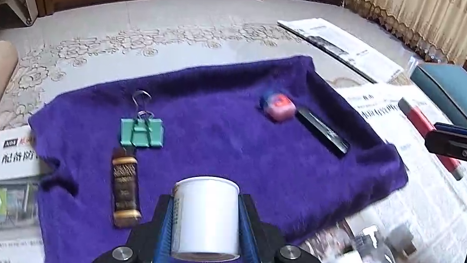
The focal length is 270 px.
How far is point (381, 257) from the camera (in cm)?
17.0
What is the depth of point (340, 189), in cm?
20.9
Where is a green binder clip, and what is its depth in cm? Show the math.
Pixel: (142, 131)
Endpoints: (122, 118), (159, 118)
Apparent size = 159 - 122 = 37 px
Physical size ~ 3.8 cm
Depth = focal length * physical size / apparent size = 270 * 3.8 / 37 = 27.7 cm
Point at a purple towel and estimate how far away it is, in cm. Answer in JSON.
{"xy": [301, 188], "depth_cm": 24.5}
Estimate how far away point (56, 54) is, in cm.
39.9
